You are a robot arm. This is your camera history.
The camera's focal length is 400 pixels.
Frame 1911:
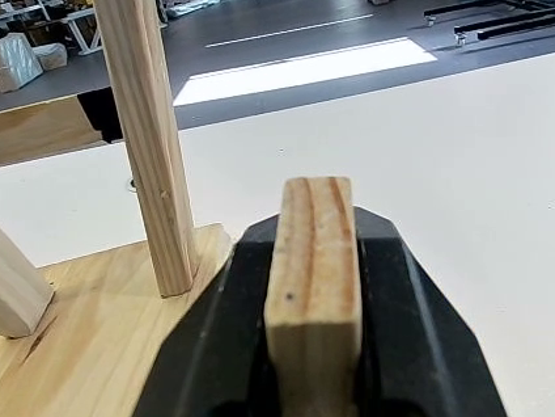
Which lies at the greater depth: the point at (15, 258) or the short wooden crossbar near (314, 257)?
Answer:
the point at (15, 258)
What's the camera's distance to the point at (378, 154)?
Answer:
14.8 inches
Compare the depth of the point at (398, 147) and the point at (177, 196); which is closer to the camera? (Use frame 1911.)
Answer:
the point at (177, 196)
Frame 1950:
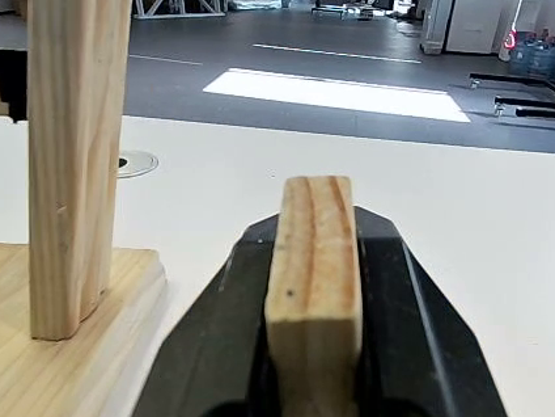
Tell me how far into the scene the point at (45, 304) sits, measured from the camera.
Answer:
6.4 inches
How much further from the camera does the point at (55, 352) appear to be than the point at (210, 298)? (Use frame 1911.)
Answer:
6.0 inches
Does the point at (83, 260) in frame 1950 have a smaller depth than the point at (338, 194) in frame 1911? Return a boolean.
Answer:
false
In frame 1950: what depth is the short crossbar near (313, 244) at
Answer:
2.7 inches
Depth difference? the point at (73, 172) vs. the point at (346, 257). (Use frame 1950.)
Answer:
3.2 inches
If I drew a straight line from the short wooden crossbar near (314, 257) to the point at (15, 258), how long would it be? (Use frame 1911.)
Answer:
9.4 inches
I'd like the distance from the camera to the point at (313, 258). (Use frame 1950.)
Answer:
2.6 inches
